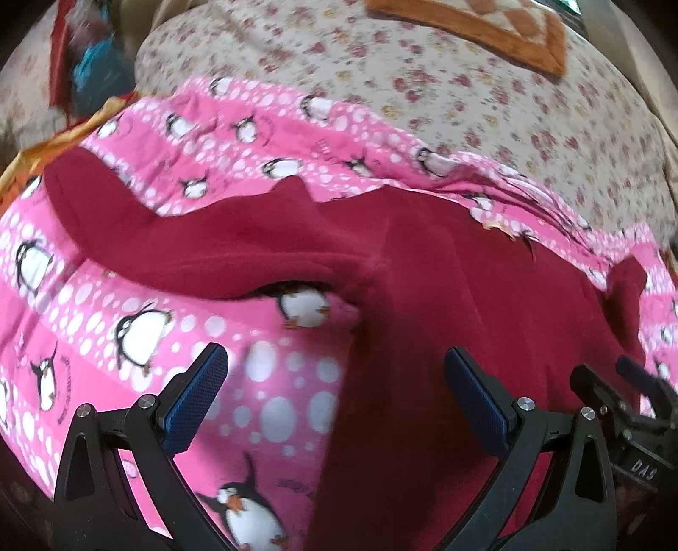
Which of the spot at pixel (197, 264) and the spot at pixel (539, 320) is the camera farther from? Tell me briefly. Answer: The spot at pixel (539, 320) is further away.
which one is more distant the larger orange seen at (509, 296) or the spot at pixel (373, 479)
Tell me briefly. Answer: I don't see a larger orange.
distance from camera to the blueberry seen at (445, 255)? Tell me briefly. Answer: I can't answer that: there isn't a blueberry in the photo.
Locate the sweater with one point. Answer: (445, 276)
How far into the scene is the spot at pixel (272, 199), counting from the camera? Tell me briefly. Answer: Roughly 18.8 cm from the viewpoint.
